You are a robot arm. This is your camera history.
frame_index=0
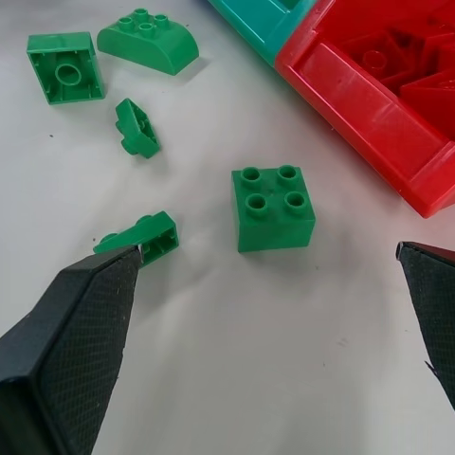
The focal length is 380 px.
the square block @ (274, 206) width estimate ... 30 mm.
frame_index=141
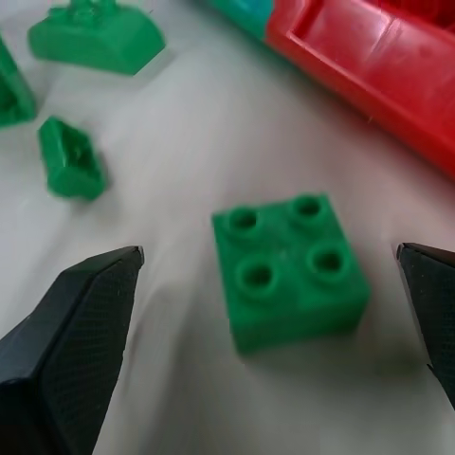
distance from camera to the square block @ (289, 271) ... 85 mm.
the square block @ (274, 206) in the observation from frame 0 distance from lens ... 153 mm.
